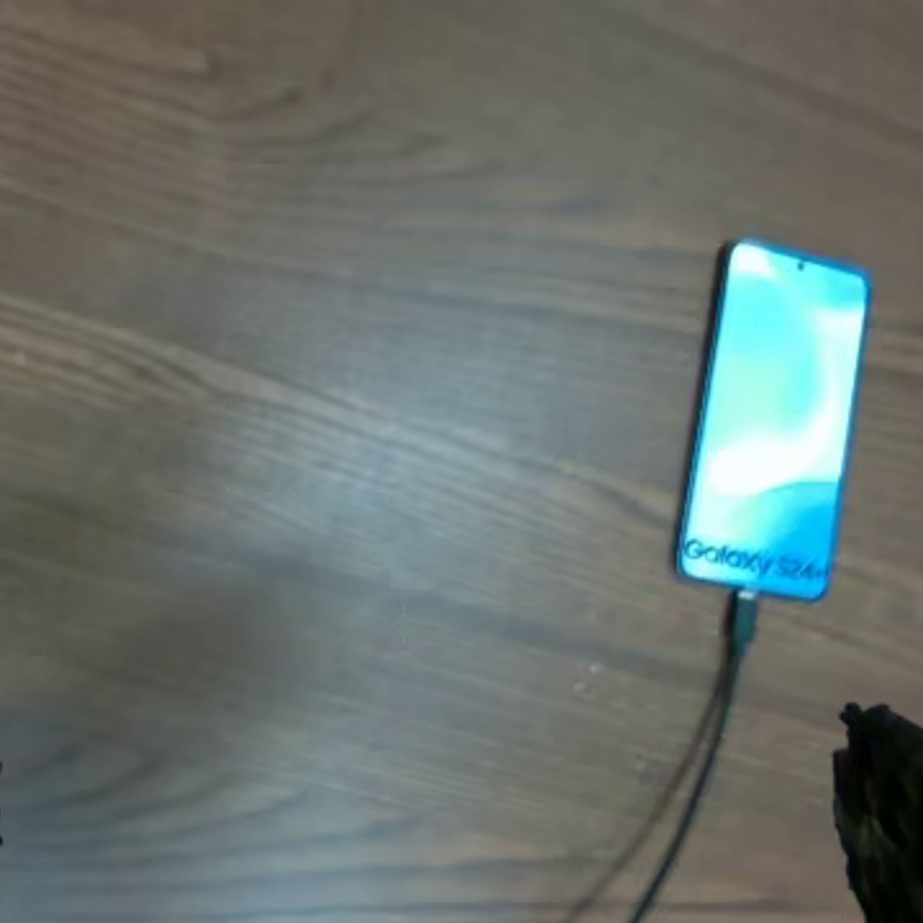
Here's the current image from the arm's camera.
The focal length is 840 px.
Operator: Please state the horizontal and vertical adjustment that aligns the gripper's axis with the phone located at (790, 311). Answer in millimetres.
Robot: 184 to the right, 33 down
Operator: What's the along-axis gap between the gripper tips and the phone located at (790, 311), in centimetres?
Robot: 30.4
